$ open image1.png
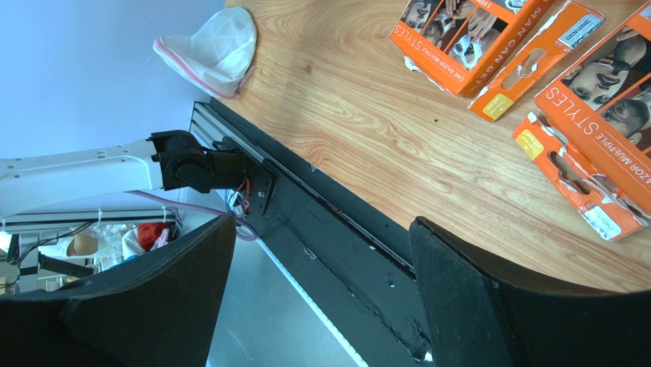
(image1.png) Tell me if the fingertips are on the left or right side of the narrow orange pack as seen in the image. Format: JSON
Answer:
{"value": "left"}
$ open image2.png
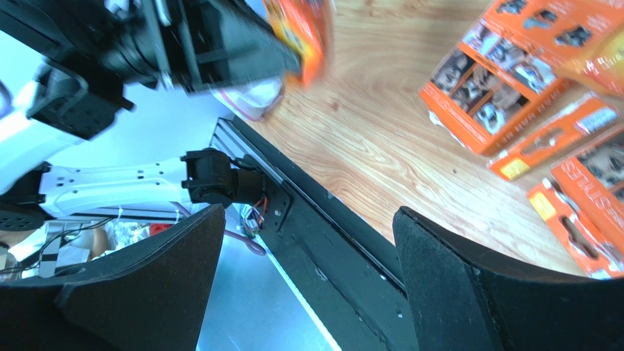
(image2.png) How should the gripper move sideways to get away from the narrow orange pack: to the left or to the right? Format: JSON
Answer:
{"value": "left"}
